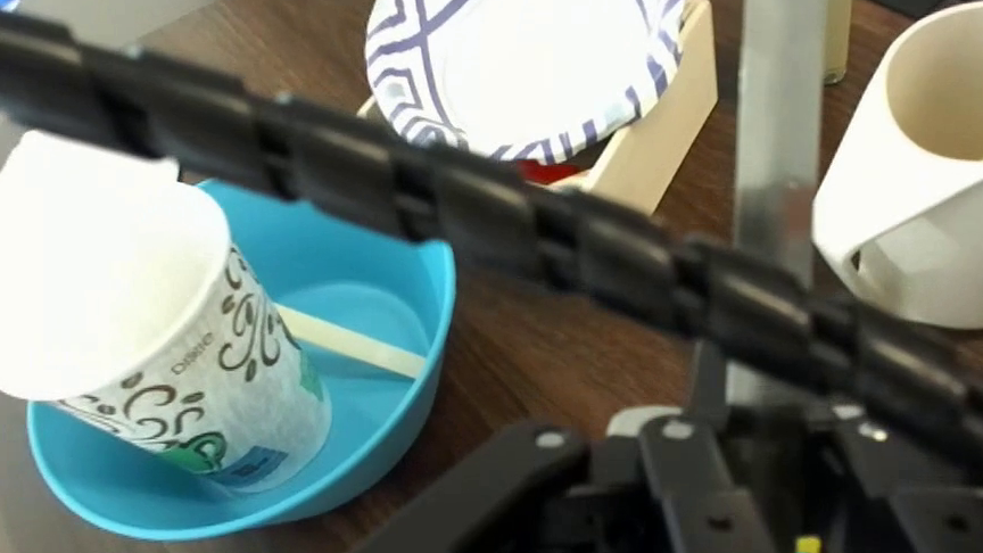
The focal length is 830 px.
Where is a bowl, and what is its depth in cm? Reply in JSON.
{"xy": [522, 51], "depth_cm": 42.3}
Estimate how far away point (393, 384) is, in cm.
38.1
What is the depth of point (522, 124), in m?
0.405
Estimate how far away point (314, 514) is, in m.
0.336
